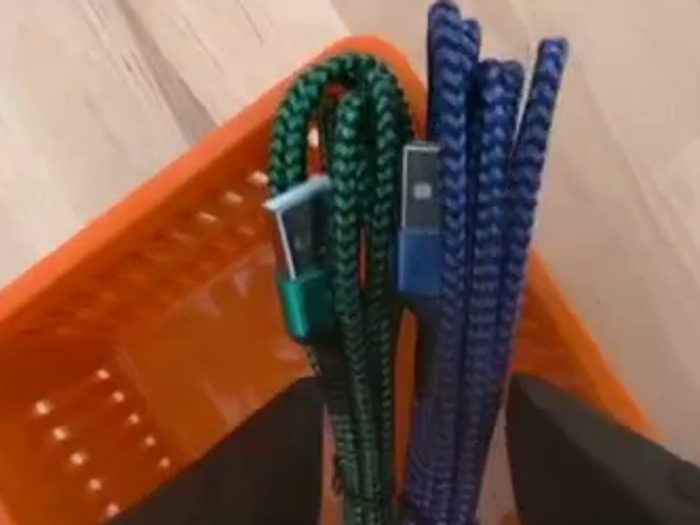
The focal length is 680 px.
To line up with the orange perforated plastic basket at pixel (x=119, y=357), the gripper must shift left.
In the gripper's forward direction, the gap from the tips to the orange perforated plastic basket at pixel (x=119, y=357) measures 3 inches.
